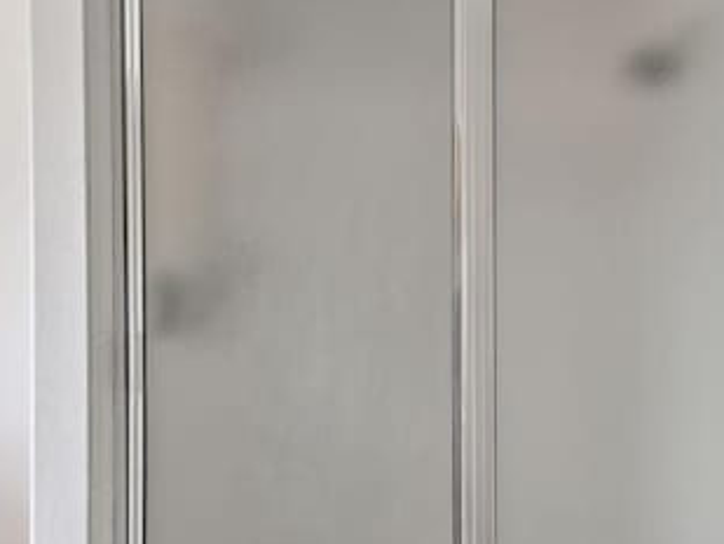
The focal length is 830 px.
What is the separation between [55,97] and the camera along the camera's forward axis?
1.83 metres

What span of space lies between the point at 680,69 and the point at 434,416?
97cm

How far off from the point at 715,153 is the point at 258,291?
1092 millimetres

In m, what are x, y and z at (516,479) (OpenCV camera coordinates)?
(0.36, 0.48, 1.86)

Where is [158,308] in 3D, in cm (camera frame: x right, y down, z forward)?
(-46, 9, 193)

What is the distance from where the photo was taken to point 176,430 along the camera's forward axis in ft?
6.25

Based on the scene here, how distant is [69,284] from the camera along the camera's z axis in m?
1.80

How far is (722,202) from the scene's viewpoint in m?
1.88

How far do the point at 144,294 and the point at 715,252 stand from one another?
1.31 metres

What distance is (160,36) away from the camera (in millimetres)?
1967

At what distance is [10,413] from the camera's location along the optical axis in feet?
10.8

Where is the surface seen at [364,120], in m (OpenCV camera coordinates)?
(0.01, -0.34, 1.94)

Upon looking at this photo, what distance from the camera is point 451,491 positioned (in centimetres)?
187

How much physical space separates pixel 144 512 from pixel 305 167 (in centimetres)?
87

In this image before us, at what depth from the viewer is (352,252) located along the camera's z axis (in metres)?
1.92

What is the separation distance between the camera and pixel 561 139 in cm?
191

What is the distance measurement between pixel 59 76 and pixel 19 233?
1.66m

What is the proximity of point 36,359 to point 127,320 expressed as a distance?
0.22 metres
